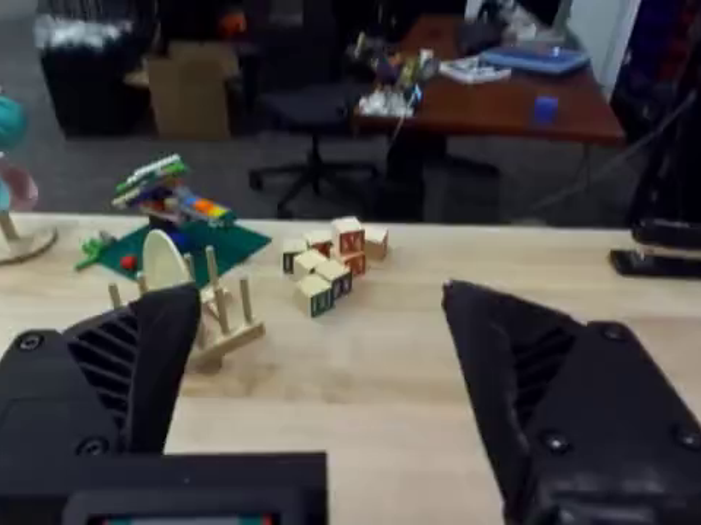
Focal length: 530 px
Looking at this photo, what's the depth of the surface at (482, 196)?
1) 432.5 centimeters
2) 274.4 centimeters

2

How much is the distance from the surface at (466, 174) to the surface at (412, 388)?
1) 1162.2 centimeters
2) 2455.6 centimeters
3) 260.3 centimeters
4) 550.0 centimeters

3

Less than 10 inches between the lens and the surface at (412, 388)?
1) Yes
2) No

2

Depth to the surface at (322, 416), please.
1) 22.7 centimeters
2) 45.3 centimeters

2

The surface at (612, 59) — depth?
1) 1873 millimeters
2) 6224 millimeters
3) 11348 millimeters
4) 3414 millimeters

4

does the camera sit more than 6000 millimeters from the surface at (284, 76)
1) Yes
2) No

2

